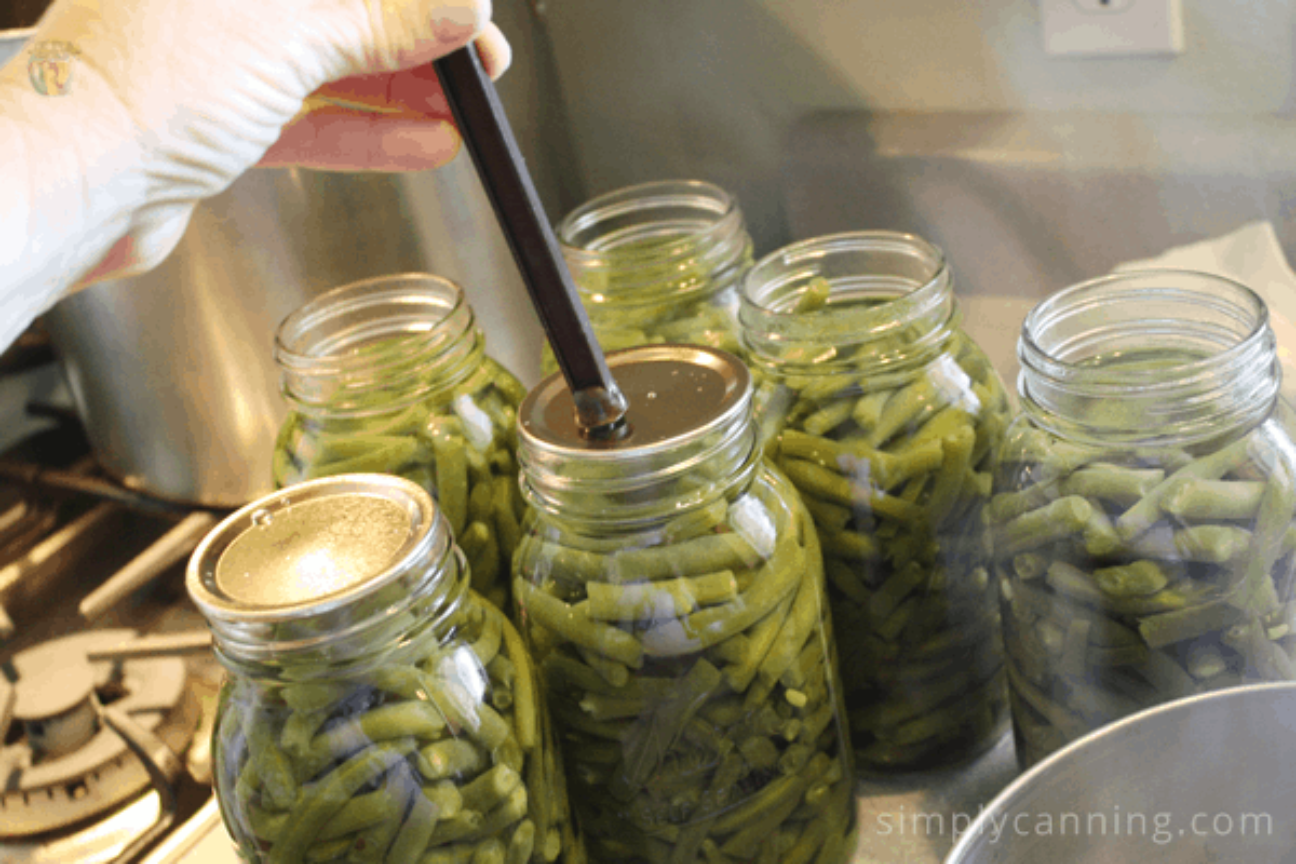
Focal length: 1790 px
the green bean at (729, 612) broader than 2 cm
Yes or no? No
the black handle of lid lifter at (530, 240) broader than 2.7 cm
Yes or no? No
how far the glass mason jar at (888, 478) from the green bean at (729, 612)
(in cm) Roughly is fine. Somewhere around 8 cm.
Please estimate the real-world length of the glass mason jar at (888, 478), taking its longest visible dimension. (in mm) It comes to about 167 mm.
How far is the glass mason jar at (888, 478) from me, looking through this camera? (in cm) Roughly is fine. About 55 cm.
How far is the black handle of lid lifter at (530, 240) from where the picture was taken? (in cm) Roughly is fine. About 50 cm.
